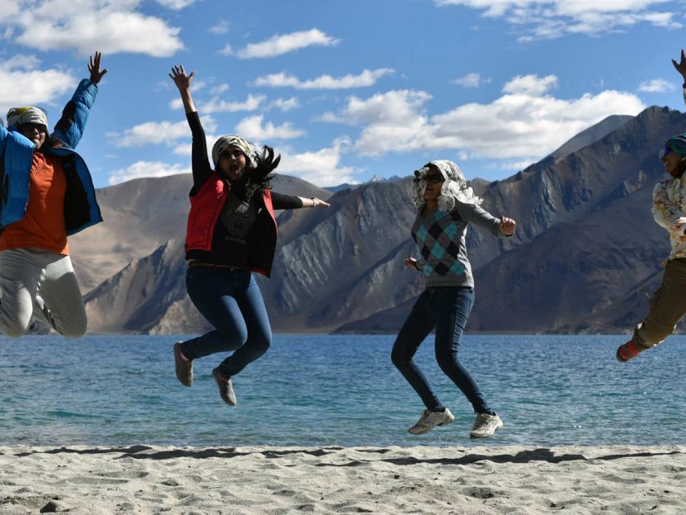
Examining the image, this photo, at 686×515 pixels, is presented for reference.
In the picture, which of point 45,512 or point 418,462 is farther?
point 418,462

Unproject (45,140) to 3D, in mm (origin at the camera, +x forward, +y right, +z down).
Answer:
(7999, -2342, -920)

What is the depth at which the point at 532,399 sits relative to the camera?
28.1 m

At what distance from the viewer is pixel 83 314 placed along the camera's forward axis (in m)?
8.09

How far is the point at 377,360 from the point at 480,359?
7.17m

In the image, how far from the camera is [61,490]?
7.63 metres

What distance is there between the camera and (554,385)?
117 feet

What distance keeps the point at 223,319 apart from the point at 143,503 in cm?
162

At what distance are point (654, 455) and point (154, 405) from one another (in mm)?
17547

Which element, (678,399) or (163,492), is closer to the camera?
(163,492)

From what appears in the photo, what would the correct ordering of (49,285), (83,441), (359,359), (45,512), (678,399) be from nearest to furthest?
(45,512)
(49,285)
(83,441)
(678,399)
(359,359)

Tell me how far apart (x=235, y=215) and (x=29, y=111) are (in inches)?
71.6

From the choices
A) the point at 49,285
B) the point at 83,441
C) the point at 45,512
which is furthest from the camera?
the point at 83,441

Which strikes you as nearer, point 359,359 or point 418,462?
point 418,462

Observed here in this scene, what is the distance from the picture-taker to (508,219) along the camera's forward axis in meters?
7.99

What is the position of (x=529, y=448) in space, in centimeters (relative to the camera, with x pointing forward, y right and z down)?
(1028, 186, 191)

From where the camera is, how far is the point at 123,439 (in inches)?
655

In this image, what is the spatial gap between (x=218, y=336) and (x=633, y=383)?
31985 mm

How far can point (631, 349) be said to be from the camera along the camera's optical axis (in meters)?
9.46

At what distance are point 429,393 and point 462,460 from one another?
2.35ft

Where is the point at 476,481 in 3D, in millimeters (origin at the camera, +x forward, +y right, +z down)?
(7971, 1031, 1735)

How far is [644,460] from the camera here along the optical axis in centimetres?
930

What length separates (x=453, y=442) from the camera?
1411 centimetres
